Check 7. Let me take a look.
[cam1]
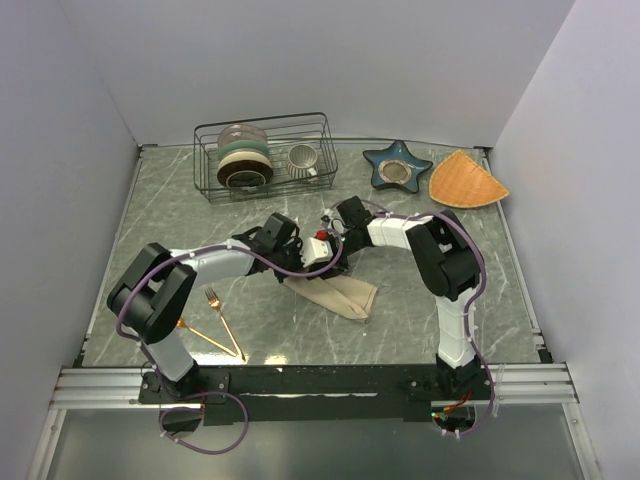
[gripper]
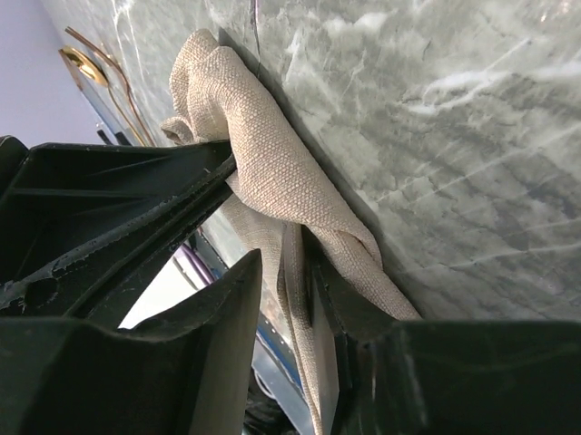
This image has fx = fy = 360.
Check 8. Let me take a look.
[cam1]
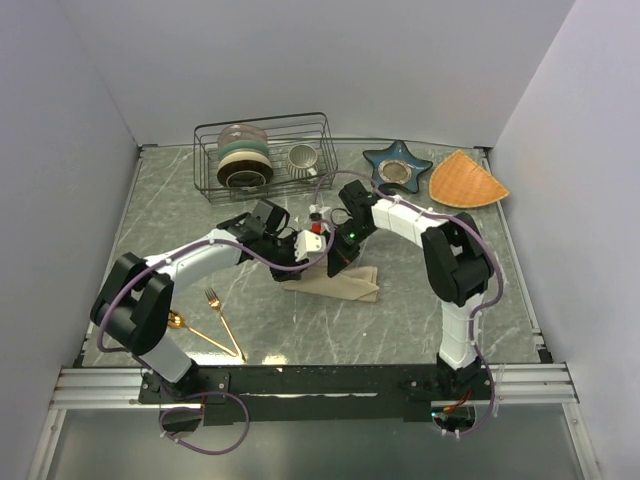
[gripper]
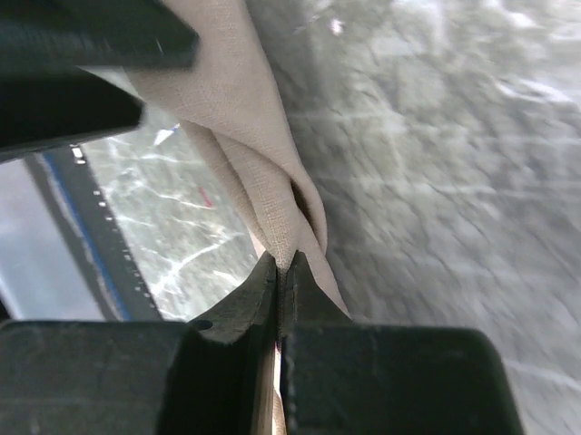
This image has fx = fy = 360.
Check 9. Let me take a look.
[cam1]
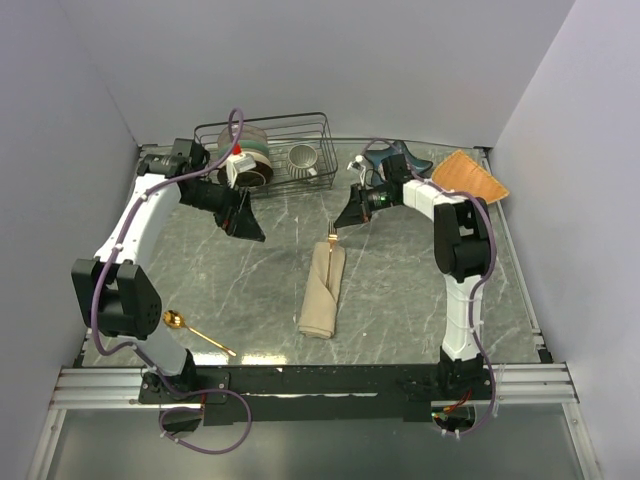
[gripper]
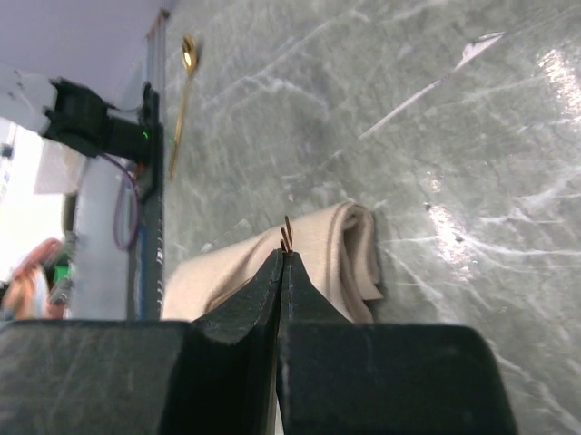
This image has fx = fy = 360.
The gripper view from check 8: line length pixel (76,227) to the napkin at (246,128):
12 inches
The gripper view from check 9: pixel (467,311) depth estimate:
7 inches
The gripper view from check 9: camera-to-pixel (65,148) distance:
39 inches
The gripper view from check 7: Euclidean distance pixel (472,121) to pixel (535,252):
1 inch
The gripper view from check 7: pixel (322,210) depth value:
4 inches
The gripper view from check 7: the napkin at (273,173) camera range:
4 inches
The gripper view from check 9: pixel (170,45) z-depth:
25 inches
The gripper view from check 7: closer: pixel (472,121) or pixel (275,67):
Pixel (472,121)
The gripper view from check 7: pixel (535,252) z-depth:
3 inches
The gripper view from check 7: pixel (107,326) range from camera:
5 inches
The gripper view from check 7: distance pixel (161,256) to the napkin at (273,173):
2 inches
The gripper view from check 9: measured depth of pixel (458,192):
8 inches
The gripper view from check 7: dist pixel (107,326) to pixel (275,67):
4 inches
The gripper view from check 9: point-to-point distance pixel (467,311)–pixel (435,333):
7 inches
